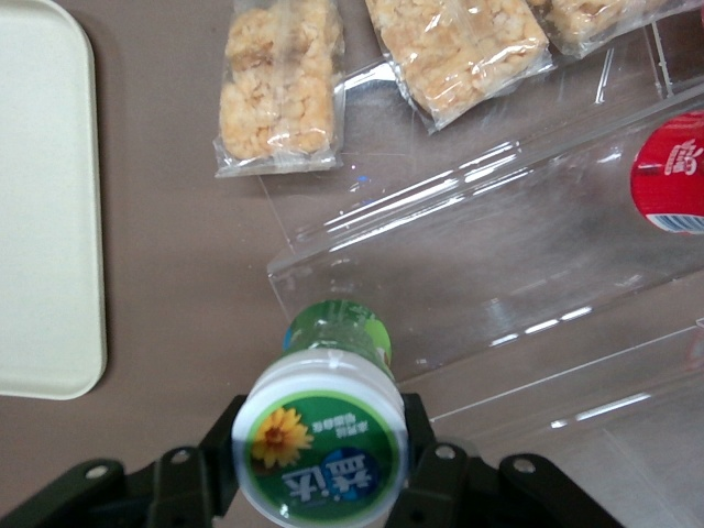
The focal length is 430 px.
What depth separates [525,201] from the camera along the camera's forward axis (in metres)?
0.28

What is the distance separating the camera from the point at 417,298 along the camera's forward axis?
11.49 inches

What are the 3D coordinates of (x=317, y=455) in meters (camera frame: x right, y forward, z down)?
(-0.012, 0.124, 0.056)

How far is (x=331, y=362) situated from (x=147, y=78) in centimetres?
24.8

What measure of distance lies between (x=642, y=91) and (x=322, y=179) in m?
0.21

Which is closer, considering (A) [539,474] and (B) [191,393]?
(A) [539,474]

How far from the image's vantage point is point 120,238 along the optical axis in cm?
29.4

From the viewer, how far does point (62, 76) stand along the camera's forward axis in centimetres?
27.5

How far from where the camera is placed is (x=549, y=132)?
26.7cm

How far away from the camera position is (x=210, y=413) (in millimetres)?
314

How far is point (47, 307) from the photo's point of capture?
0.30 m

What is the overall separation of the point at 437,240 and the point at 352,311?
11.1cm

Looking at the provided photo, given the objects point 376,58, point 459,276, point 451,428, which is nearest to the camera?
point 376,58

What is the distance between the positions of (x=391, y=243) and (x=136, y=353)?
0.662ft

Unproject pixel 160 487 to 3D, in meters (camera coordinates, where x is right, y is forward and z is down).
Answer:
(-0.043, 0.092, 0.049)

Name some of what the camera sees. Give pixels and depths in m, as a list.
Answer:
- green gum [321,440]: 0.123 m

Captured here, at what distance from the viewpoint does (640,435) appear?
0.30 metres

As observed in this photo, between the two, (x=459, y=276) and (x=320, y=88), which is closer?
(x=320, y=88)
